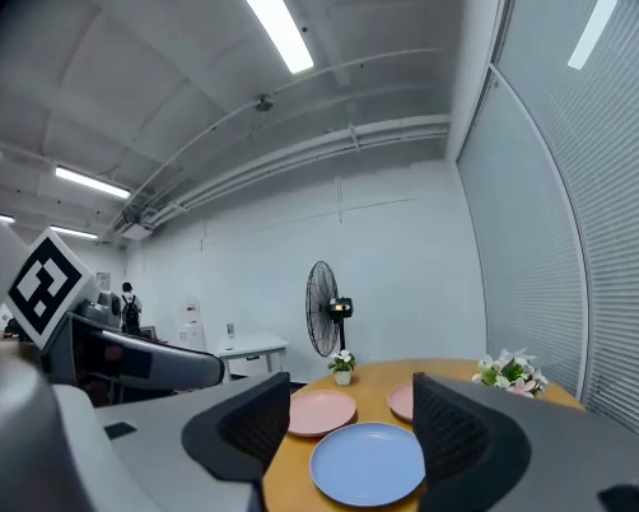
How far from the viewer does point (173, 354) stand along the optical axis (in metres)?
0.121

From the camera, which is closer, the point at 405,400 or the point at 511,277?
the point at 405,400

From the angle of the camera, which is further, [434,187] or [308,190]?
[308,190]

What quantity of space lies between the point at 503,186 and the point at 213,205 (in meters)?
3.886

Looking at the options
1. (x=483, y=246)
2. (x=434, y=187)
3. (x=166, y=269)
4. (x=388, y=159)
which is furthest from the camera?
(x=166, y=269)

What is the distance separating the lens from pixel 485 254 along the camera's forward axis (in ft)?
4.177

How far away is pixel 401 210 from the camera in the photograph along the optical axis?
1.988 m

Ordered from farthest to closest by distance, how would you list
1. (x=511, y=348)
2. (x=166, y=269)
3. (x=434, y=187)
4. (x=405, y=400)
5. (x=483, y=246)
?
(x=166, y=269) > (x=434, y=187) > (x=483, y=246) > (x=511, y=348) > (x=405, y=400)

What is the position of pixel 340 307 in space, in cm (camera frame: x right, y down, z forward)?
(15.7, 39.3, 142.3)

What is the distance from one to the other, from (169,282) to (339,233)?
3.437 meters

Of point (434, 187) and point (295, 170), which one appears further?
point (295, 170)

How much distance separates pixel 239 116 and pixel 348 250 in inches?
86.99

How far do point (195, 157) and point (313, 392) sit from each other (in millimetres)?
3512

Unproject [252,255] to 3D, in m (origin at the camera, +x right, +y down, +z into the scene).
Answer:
(-0.926, -0.019, 2.644)

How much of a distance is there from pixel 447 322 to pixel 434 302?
0.233m

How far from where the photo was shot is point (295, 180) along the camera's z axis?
2666mm

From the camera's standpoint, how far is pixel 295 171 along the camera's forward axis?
2709 millimetres

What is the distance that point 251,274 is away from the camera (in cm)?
258.0

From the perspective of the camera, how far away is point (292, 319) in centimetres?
221.9

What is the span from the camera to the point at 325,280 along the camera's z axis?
1514 mm

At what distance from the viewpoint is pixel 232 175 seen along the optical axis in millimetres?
2355

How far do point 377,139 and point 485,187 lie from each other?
3.927 ft

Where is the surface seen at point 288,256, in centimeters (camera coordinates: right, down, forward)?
(-39.0, 0.5, 241.4)
